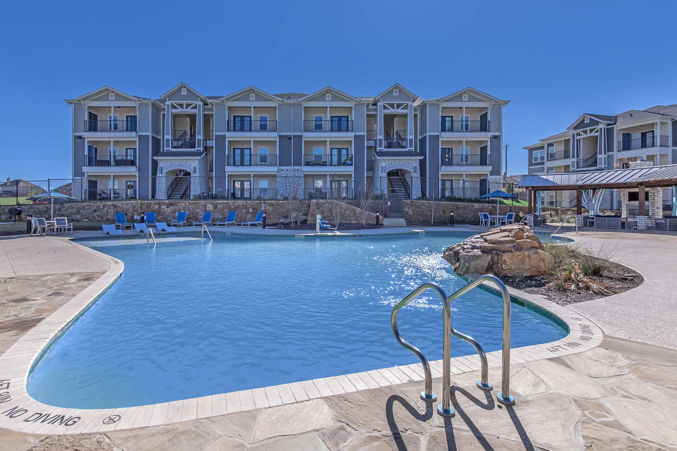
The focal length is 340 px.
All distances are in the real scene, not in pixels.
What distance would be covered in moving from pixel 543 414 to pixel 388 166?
89.3ft

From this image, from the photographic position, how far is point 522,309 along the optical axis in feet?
18.2

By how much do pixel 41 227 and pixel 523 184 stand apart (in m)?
27.4

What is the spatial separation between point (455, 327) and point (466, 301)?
1337mm

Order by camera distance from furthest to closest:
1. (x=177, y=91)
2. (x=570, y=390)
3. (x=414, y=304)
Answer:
1. (x=177, y=91)
2. (x=414, y=304)
3. (x=570, y=390)

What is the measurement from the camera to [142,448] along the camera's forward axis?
2047 millimetres

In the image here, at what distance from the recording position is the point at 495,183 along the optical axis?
95.6 ft

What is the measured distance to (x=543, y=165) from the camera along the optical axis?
38625mm

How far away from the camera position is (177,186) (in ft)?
94.8

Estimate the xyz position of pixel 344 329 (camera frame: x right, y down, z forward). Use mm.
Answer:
(91, 1497, 4938)

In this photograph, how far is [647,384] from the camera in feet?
9.03

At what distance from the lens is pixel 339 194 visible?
2203 cm

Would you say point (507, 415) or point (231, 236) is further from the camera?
point (231, 236)

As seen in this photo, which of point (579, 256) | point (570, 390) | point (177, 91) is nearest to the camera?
point (570, 390)

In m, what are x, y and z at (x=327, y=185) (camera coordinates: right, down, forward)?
(-0.93, -3.40, 29.38)

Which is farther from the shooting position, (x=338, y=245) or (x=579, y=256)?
(x=338, y=245)

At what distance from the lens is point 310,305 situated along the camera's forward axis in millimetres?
5996

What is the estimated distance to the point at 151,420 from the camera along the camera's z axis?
7.77 feet

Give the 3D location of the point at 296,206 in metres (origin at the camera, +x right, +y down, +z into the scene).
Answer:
(-2.67, -1.21, 21.94)

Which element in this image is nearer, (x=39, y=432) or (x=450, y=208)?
(x=39, y=432)

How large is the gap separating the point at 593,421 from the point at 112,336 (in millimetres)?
5340

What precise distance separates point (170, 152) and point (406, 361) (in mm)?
29915

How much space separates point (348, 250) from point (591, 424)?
10.1 meters
